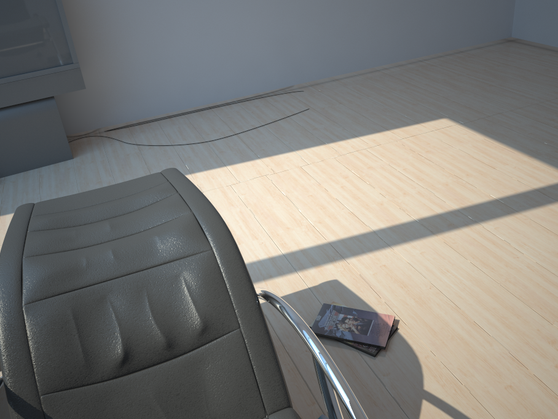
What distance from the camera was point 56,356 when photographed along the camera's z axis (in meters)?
1.44

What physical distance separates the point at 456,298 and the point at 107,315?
151 centimetres

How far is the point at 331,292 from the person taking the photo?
8.16 ft

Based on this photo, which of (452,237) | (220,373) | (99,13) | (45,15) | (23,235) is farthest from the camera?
(99,13)

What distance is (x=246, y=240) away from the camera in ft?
9.66

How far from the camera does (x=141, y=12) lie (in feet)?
14.4

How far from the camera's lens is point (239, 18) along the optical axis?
4708 millimetres

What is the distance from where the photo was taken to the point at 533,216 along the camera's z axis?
288 cm

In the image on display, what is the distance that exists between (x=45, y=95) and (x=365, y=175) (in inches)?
94.5

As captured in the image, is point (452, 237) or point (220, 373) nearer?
point (220, 373)

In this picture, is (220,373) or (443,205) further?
(443,205)

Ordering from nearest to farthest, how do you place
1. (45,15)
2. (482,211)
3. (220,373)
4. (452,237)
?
(220,373), (452,237), (482,211), (45,15)

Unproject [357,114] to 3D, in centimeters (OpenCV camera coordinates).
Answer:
(64, -77, 443)

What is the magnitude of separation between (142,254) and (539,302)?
1.66 meters

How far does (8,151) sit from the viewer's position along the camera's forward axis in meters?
3.98

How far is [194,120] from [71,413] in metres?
3.56

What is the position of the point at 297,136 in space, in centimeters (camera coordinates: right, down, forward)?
(14, -55, 415)

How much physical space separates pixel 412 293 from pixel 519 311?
1.43 ft

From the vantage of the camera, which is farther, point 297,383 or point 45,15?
point 45,15

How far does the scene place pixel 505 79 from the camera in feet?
15.8

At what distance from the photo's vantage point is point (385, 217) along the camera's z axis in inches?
118

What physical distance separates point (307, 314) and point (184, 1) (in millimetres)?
3150

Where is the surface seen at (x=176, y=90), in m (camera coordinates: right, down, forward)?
(-0.90, -1.04, 4.77)
